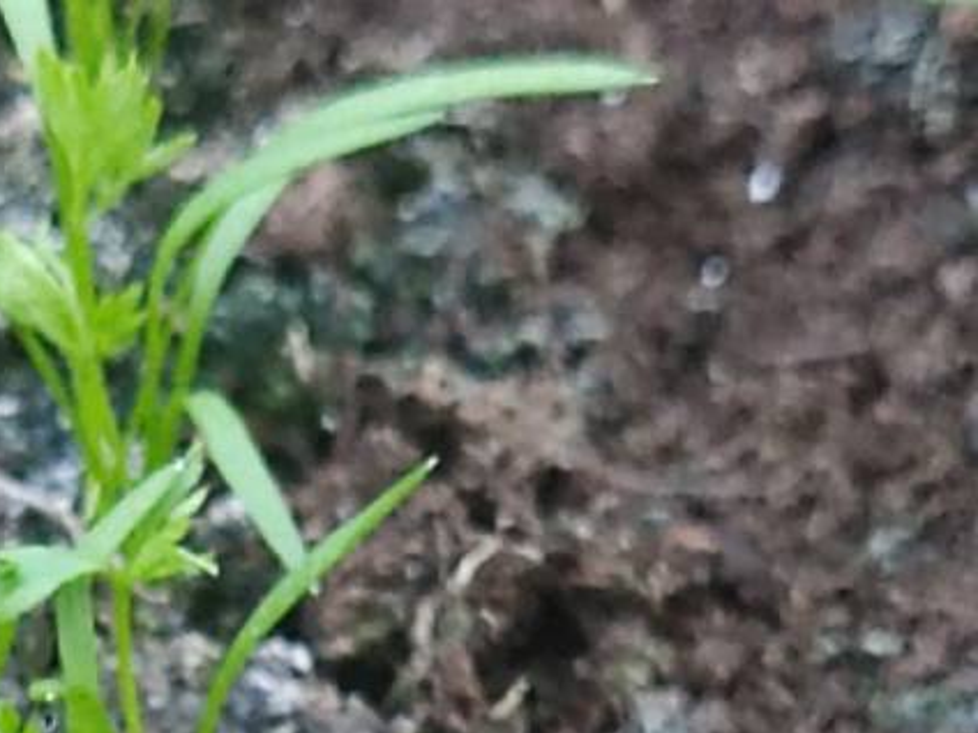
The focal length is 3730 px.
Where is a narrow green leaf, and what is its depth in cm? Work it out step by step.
Pixel: (386, 125)
Edge pixels: (164, 231), (621, 61)
Size in pixels = √((621 − 164)² + (231 − 61)²) = 488 px
Physical size ≈ 2.6 cm
Depth = focal length × physical size ÷ size in pixels = 3730 × 2.6 ÷ 488 = 19.9 cm
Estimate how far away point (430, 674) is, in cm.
21.6
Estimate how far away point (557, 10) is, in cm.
25.9
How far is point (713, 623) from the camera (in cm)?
22.4
